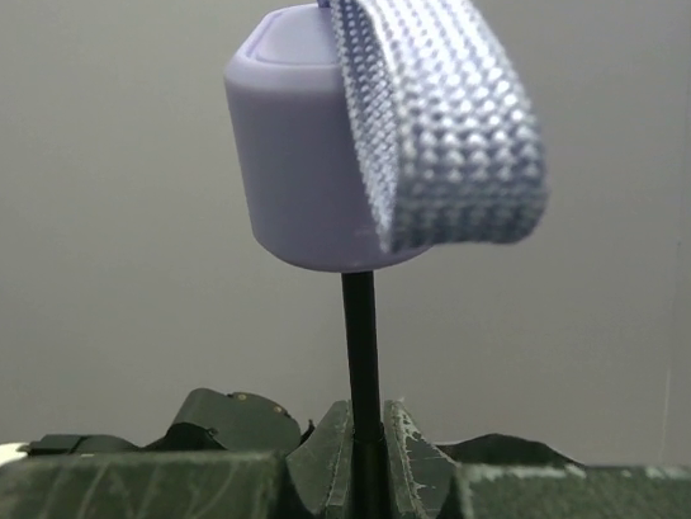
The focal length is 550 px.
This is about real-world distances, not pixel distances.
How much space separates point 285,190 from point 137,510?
53 millimetres

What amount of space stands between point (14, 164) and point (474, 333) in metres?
0.54

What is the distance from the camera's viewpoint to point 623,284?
666mm

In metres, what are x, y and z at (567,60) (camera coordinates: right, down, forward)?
(0.241, -0.216, 0.578)

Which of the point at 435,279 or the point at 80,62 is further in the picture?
the point at 435,279

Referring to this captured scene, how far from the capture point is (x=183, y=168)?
58.6cm

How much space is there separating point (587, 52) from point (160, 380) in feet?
1.99

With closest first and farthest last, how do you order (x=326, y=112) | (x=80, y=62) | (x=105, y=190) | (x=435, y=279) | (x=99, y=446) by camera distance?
(x=326, y=112) → (x=99, y=446) → (x=80, y=62) → (x=105, y=190) → (x=435, y=279)

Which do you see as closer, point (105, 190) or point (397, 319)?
point (105, 190)

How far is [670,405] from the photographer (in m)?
0.72

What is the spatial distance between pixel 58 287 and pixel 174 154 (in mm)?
195

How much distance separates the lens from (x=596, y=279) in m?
0.66

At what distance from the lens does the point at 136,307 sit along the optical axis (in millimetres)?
627

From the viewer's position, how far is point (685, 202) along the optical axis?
63.0 centimetres

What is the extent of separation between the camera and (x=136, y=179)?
586mm

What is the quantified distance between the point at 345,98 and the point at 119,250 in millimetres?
587

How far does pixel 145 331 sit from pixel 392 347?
286 millimetres

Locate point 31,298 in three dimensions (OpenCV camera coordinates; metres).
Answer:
(-0.339, 0.042, 0.615)

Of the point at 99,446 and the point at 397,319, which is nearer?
the point at 99,446

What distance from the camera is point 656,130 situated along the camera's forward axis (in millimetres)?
607

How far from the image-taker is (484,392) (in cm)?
69.7

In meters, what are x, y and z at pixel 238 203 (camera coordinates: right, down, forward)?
(-0.114, -0.060, 0.602)

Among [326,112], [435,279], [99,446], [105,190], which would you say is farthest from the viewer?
[435,279]
